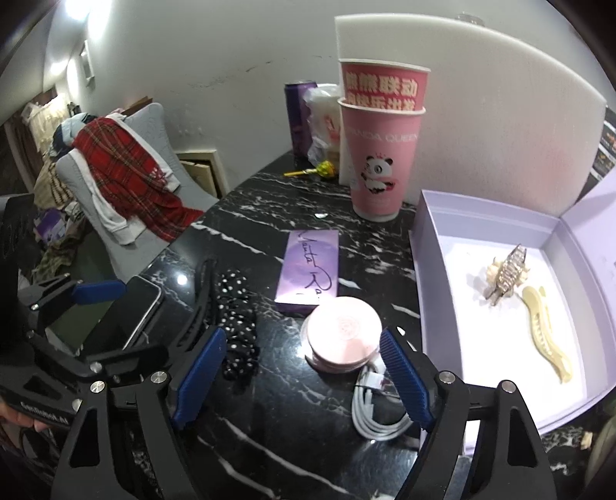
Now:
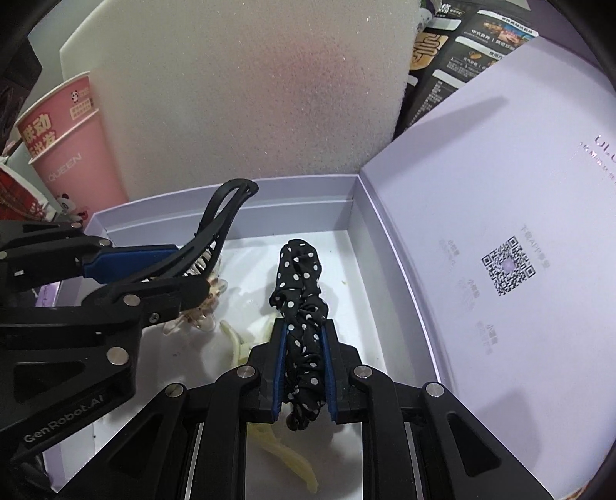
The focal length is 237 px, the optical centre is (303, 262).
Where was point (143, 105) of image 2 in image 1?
[466, 126]
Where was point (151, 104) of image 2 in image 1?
[474, 130]
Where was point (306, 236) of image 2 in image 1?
[529, 250]
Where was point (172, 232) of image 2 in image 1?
[468, 227]
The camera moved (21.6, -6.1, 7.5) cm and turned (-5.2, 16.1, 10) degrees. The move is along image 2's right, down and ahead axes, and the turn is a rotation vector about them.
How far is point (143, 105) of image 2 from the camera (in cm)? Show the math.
In image 1: (466, 126)
Lens distortion: too large to triangulate
Depth ≈ 12.3 cm
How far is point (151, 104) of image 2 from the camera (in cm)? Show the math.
In image 1: (474, 130)
Lens distortion: too large to triangulate
Depth ≈ 12.3 cm
